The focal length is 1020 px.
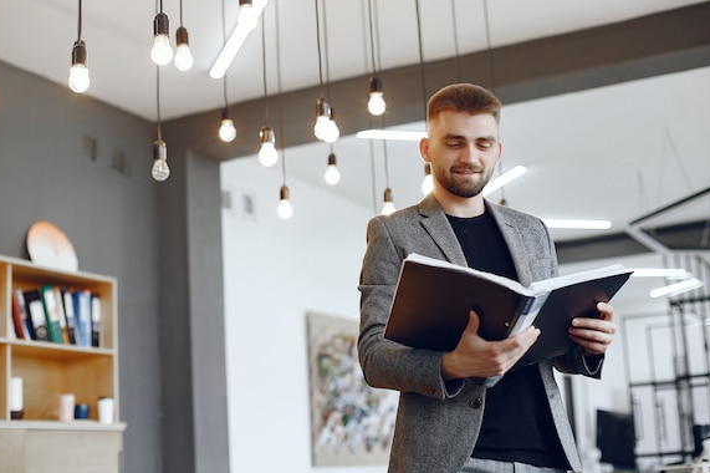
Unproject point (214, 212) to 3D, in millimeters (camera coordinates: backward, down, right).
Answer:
(-6231, -148, -858)

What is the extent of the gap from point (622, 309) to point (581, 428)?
6.02 ft

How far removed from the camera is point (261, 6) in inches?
152

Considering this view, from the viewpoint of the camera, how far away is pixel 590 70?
17.2 feet

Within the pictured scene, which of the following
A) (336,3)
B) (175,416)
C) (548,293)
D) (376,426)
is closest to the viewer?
(548,293)

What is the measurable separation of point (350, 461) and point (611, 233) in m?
4.07

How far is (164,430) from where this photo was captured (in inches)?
231

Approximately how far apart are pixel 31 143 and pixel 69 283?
0.75 metres

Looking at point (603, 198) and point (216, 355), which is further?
point (603, 198)

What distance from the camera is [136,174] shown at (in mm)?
5995

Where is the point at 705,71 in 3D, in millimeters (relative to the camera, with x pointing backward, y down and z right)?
(-6046, -978, 2081)

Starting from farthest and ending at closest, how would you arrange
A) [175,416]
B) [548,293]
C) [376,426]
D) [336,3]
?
[376,426] → [175,416] → [336,3] → [548,293]

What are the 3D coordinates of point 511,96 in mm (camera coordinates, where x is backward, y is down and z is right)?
(-5554, -762, 854)

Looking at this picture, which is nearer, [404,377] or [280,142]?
[404,377]

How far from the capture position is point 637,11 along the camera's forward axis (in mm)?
5124

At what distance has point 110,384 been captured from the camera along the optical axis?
5111 mm

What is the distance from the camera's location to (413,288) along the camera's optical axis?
1.74m

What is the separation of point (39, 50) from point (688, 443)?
1161cm

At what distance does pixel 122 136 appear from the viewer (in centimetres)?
591

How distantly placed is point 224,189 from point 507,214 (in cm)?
498

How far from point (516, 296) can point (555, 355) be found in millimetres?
306

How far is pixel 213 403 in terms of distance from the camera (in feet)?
19.5
